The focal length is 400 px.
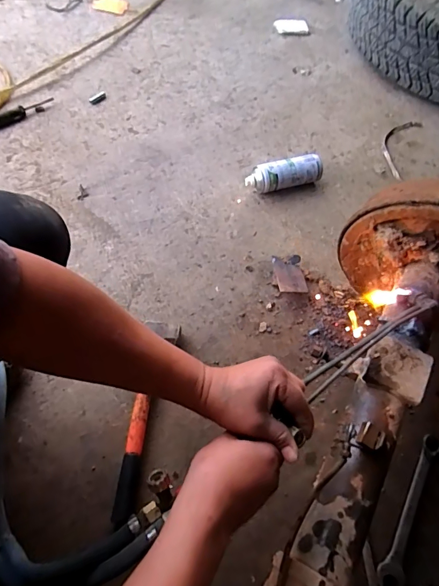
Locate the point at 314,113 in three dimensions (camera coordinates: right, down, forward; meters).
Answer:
(0.262, -0.494, 1.072)

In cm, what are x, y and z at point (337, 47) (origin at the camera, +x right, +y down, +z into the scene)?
(36.1, -75.3, 119.0)

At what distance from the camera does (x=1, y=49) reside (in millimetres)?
1101

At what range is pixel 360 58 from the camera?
119.0cm

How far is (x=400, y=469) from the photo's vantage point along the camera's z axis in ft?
2.27

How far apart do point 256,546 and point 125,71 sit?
115.8 centimetres

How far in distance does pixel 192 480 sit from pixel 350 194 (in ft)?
2.61

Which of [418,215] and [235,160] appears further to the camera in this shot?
[235,160]

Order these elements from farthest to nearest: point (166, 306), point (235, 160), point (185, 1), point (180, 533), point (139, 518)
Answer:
point (185, 1) > point (235, 160) > point (166, 306) > point (139, 518) > point (180, 533)

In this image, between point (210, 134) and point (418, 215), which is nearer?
point (418, 215)

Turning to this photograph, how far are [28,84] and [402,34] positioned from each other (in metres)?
0.97

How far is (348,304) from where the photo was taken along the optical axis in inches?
31.88

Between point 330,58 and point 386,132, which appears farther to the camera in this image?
point 330,58

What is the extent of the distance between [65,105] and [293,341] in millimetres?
829

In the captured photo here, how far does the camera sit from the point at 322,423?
71.8cm

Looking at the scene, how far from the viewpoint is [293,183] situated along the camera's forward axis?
0.92m

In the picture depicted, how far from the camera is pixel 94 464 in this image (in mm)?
652

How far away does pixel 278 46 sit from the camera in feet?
3.86

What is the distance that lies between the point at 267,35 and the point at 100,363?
120.8 cm

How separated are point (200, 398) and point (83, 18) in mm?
1270

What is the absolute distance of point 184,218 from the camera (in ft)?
2.94

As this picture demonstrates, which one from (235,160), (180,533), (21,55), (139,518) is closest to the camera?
(180,533)

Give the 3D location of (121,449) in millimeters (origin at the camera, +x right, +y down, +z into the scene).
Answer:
(-163, 258, 666)
